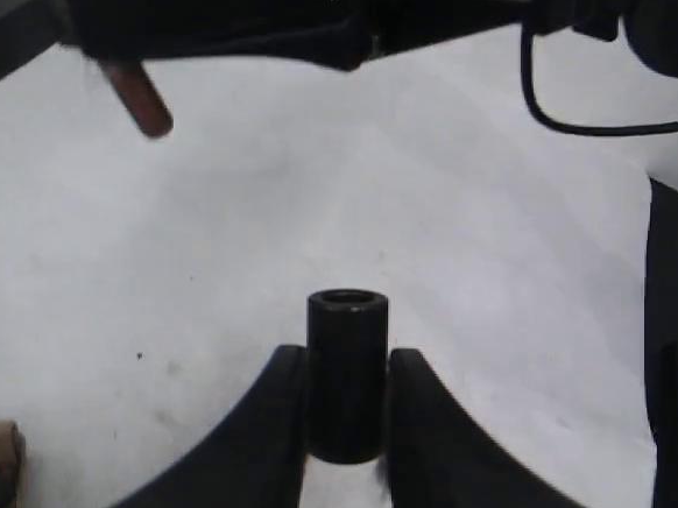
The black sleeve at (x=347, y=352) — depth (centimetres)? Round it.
11 centimetres

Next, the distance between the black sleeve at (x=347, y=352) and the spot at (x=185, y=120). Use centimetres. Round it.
39 centimetres

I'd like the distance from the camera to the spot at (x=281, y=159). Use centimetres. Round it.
47 centimetres

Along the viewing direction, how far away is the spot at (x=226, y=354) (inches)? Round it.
15 inches

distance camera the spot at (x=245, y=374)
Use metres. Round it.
0.37 metres

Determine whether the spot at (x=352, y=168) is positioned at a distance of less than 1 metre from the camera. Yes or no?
Yes

